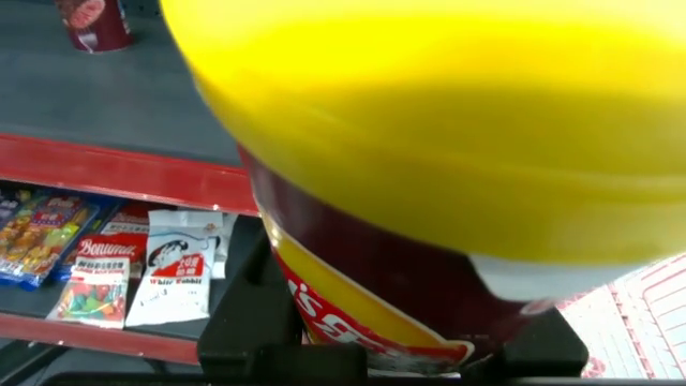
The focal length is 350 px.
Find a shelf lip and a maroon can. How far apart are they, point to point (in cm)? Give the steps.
Shelf lip: at (142, 176), depth ≈ 30.0 cm
Maroon can: at (93, 20), depth ≈ 39.3 cm
Difference in the image plane ≈ 20.7 cm
Depth difference = 39.3 − 30.0 = 9.3 cm
Distance = √(difference in the image plane² + depth difference²) = √(20.7² + 9.3²) = 22.7 cm
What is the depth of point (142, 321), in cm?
60.1
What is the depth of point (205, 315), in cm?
61.4
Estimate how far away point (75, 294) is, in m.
0.611
